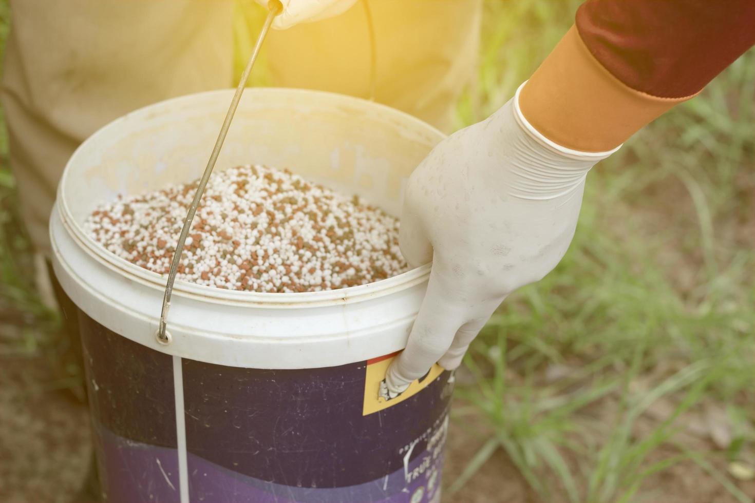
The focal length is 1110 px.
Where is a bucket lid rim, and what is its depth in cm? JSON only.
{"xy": [224, 292], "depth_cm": 68.3}
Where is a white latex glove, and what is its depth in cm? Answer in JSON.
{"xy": [483, 229], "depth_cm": 69.0}
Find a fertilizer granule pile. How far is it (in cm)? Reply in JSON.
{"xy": [255, 233], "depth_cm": 81.2}
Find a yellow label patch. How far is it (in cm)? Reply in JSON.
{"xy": [379, 375], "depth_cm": 73.0}
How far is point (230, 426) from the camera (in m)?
0.72
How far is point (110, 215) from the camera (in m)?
0.86
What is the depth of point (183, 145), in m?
0.92
